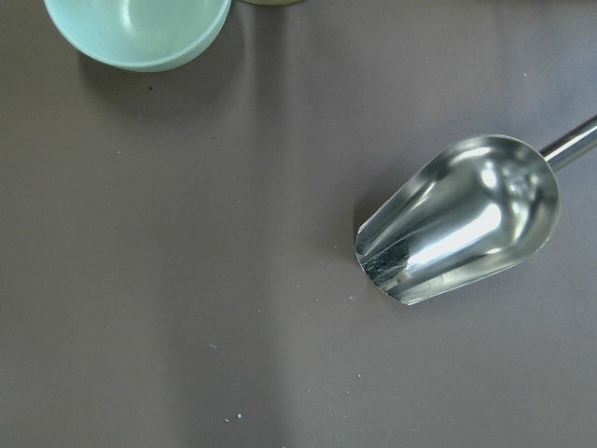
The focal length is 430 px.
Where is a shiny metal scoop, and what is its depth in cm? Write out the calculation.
Pixel: (459, 217)
Edge pixels: (458, 142), (509, 266)
Span in pixels = sqrt((509 - 458)^2 + (266 - 142)^2) = 134 px
True span ≈ 10.0 cm
Depth = focal length * true span / span in pixels = 430 * 10.0 / 134 = 32.1 cm
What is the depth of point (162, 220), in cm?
35.1
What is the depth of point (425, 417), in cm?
34.7
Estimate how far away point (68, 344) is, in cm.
35.3
